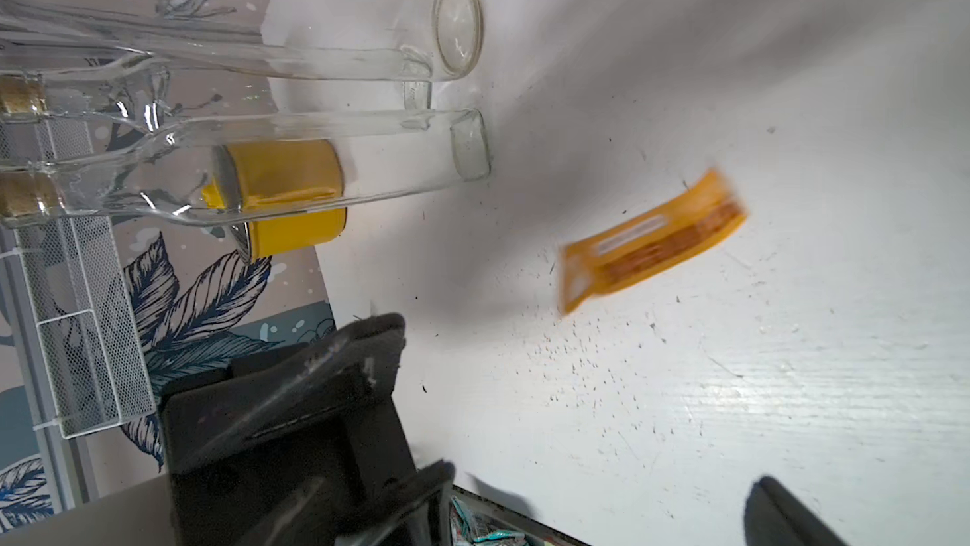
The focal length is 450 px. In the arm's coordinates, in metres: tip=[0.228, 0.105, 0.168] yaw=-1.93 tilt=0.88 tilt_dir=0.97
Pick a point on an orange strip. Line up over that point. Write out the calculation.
Orange strip: at (652, 239)
Spot straight below the gripper: (824, 303)
Gap right in the picture ≈ -0.088 m
Gap up in the picture ≈ 0.010 m
Picture right, in the arm's axes = (cos(yaw), sin(yaw)) = (cos(-1.93), sin(-1.93)) = (-0.352, -0.936)
Picture up, in the arm's axes = (-sin(yaw), cos(yaw)) = (0.936, -0.352)
Move = gap right · picture right + gap up · picture up = -0.088 · (-0.352, -0.936) + 0.010 · (0.936, -0.352) = (0.040, 0.079) m
Target = tip + move = (0.228, 0.105) + (0.040, 0.079) = (0.268, 0.184) m
Distance to move = √(0.040² + 0.079²) = 0.089 m
Lined up already (within 0.02 m)? 0.089 ≥ 0.02, so no
